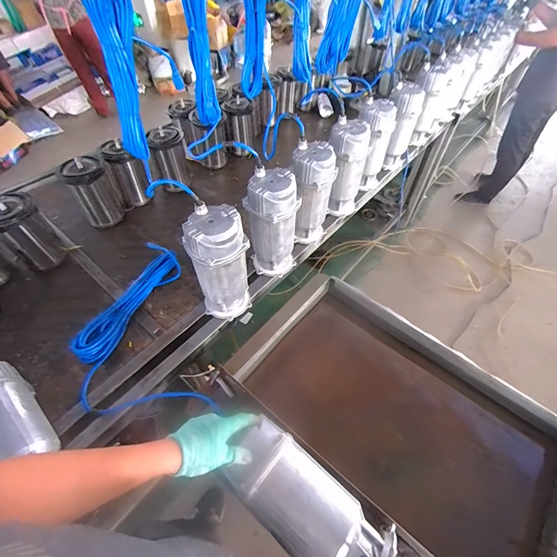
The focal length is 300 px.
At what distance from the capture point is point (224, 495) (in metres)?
1.235

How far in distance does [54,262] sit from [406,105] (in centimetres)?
135.0

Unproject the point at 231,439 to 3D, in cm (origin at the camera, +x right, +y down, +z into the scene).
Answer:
(-8.4, 28.9, 54.5)

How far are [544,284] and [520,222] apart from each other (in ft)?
1.622

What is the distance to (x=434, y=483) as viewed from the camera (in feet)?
2.410

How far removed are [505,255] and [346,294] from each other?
5.850 ft

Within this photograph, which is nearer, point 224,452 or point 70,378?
point 224,452

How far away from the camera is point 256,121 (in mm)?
1491

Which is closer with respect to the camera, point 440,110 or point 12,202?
point 12,202

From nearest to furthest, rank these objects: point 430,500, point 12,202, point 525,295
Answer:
point 430,500, point 12,202, point 525,295

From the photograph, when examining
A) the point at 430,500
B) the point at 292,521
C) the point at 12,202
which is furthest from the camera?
the point at 12,202

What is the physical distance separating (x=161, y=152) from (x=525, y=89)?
235.9cm

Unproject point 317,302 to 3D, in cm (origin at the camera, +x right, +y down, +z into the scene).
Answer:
(12.5, 7.5, 96.8)

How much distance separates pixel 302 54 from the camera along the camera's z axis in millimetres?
1053

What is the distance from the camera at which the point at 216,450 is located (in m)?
0.491

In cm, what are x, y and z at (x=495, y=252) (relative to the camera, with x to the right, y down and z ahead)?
(152.0, -18.4, 212.1)

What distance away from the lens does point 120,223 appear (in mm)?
1113

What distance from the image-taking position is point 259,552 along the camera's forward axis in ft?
3.775

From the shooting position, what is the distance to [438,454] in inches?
29.99

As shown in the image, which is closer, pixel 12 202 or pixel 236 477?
pixel 236 477

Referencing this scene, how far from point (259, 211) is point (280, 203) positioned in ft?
0.192

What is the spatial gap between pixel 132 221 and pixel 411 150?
4.228 feet

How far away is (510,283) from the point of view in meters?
1.998
